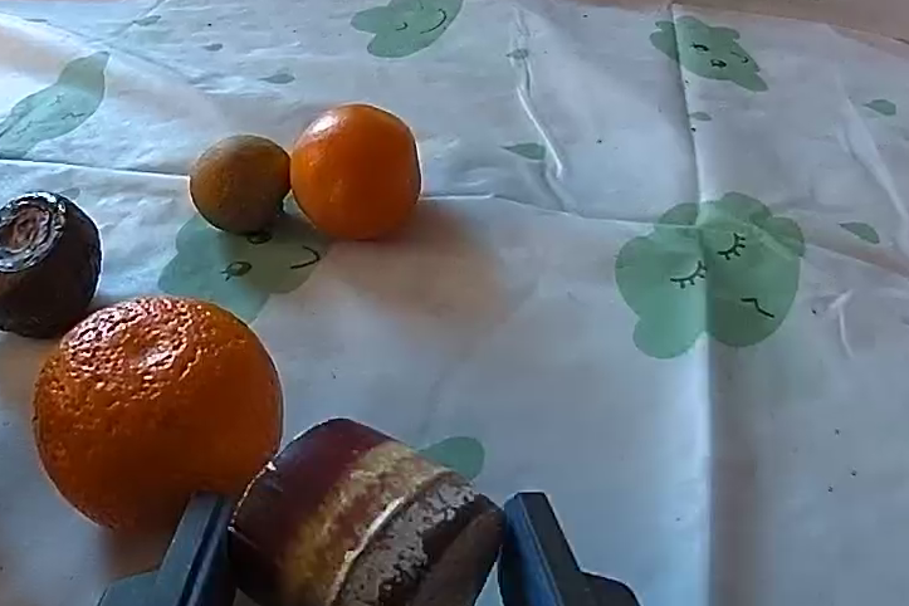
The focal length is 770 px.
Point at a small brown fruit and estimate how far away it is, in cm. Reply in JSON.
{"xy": [238, 180], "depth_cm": 19.6}
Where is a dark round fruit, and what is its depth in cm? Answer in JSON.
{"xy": [35, 259], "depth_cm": 17.3}
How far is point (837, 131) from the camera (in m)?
0.229
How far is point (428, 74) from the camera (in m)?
0.268
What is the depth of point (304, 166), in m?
0.192
